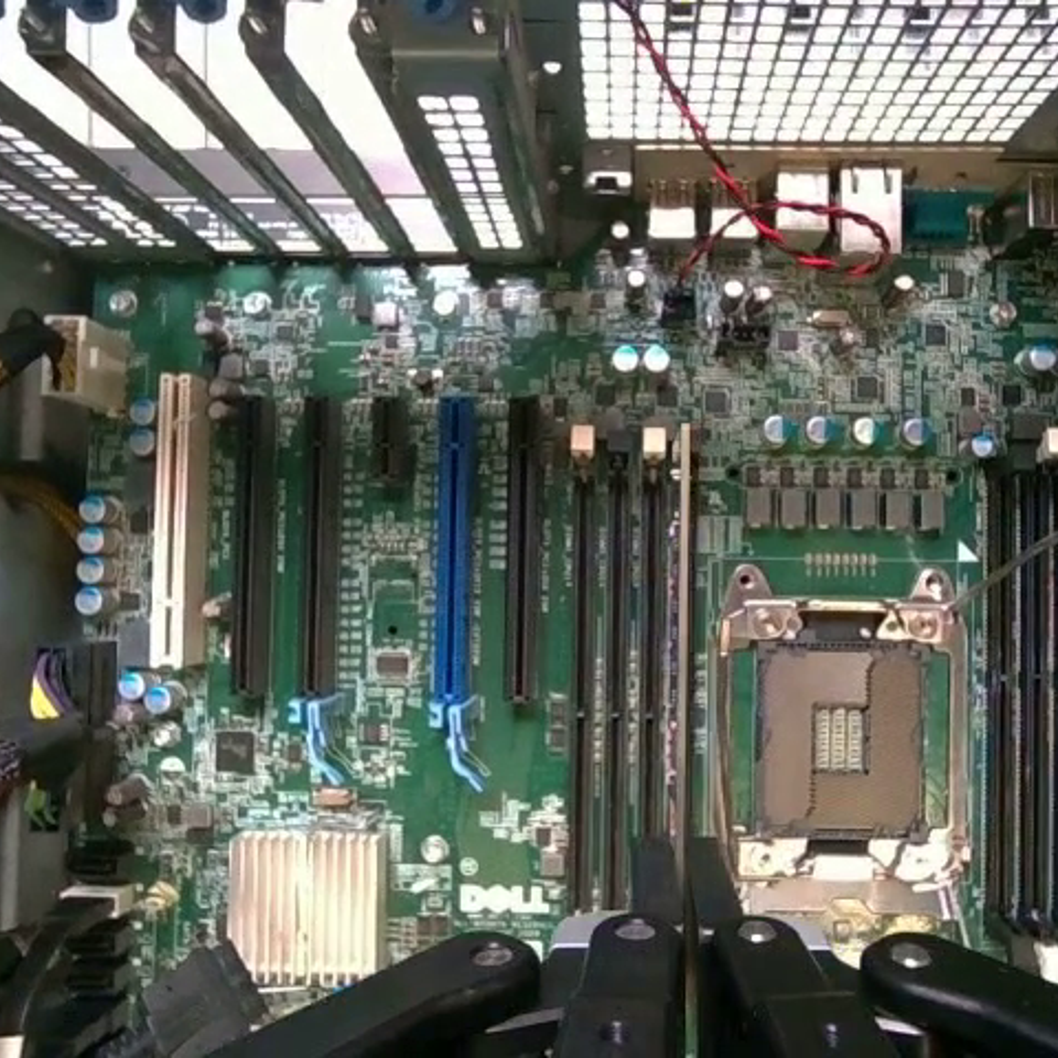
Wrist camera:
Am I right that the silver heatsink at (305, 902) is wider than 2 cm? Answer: Yes
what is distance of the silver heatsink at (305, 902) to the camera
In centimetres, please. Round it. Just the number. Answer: 26
